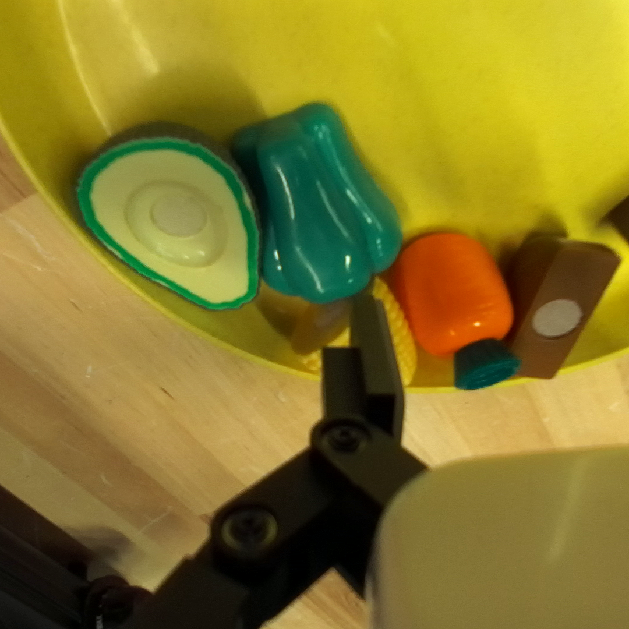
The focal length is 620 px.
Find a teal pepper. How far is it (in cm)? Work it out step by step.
Position in the image: (327, 210)
Endpoints: (296, 109), (343, 298)
Apparent size = sqrt((343 - 296)^2 + (298 - 109)^2) = 195 px
True size: about 5.7 cm
Depth = focal length * true size / apparent size = 620 * 5.7 / 195 = 18.1 cm
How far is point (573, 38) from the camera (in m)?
0.168
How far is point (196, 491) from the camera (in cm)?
30.5
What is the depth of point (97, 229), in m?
0.178
